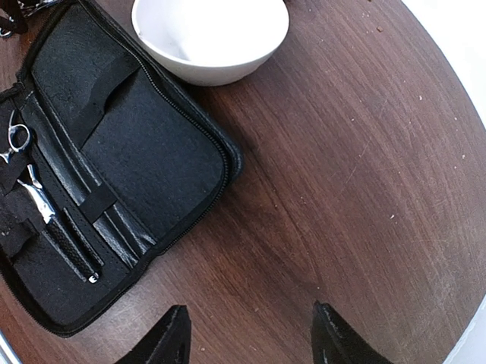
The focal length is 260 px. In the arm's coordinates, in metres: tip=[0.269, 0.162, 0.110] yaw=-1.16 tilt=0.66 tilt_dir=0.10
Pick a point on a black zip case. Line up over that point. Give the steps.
Black zip case: at (130, 163)
Going straight down, the gripper lands at: (221, 278)
Offset right in the picture ≈ -0.066 m
Offset up in the picture ≈ 0.081 m
Picture right, in the arm's axes = (cos(yaw), sin(yaw)) = (cos(-1.16), sin(-1.16)) = (0.399, -0.917)
Picture up, in the arm's axes = (-sin(yaw), cos(yaw)) = (0.917, 0.399)
Move = offset right * picture right + offset up * picture up = -0.066 * (0.399, -0.917) + 0.081 * (0.917, 0.399) = (0.048, 0.093) m
Goal = tip + move = (0.269, 0.162) + (0.048, 0.093) = (0.317, 0.255) m
Length of the move = sqrt(0.048^2 + 0.093^2) = 0.105 m
Lined up to begin with (within 0.02 m)? 0.105 >= 0.02, so no
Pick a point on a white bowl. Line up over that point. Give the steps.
White bowl: at (211, 42)
Going straight down, the gripper lands at: (221, 278)
Offset right in the picture ≈ -0.014 m
Offset up in the picture ≈ 0.200 m
Picture right, in the arm's axes = (cos(yaw), sin(yaw)) = (cos(-1.16), sin(-1.16)) = (0.399, -0.917)
Picture up, in the arm's axes = (-sin(yaw), cos(yaw)) = (0.917, 0.399)
Move = offset right * picture right + offset up * picture up = -0.014 * (0.399, -0.917) + 0.200 * (0.917, 0.399) = (0.178, 0.093) m
Goal = tip + move = (0.269, 0.162) + (0.178, 0.093) = (0.447, 0.255) m
Length of the move = sqrt(0.178^2 + 0.093^2) = 0.201 m
Lined up to begin with (within 0.02 m)? 0.201 >= 0.02, so no
